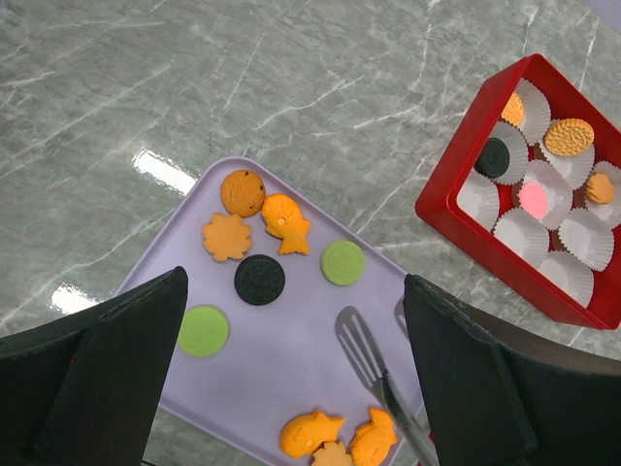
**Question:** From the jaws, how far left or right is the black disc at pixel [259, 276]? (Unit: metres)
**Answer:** left: 0.040

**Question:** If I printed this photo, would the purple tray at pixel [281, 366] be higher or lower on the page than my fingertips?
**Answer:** Lower.

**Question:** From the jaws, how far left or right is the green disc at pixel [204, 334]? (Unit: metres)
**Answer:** left: 0.086

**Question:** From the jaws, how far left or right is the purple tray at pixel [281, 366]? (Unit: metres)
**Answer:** left: 0.020

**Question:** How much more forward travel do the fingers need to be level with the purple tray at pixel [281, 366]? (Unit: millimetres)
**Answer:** 50

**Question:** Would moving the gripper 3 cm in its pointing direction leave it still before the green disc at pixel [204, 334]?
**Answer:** Yes.

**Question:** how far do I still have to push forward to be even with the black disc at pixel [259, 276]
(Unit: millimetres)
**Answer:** 107

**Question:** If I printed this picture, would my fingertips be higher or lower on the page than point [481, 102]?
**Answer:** Lower.

